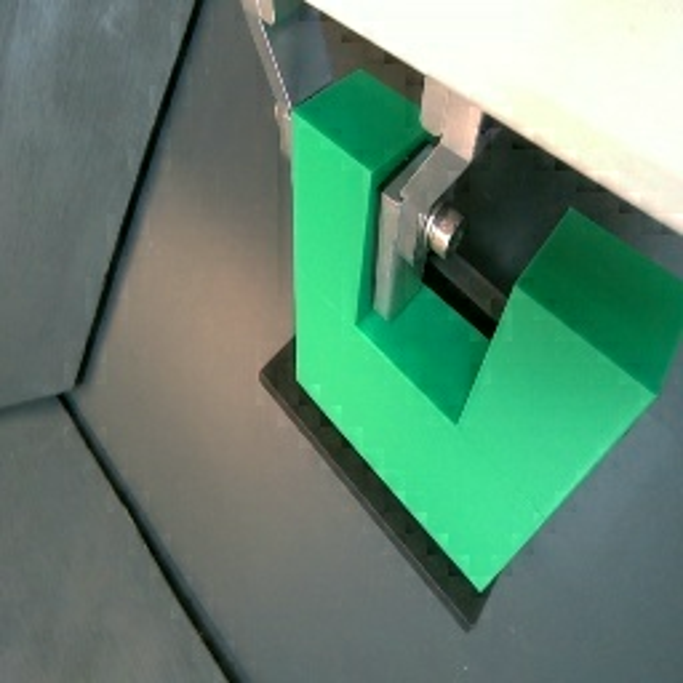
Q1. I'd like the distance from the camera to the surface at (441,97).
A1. I'd estimate 9.8 centimeters.

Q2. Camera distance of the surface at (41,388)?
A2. It's roughly 30.5 centimeters from the lens.

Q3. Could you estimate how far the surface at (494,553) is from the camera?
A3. It's 13.8 centimeters away.

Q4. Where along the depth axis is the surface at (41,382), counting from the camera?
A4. It's roughly 30.4 centimeters from the lens.

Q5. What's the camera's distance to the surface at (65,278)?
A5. I'd say 28.2 centimeters.

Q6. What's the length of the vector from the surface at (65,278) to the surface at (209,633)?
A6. Best guess: 20.3 centimeters.

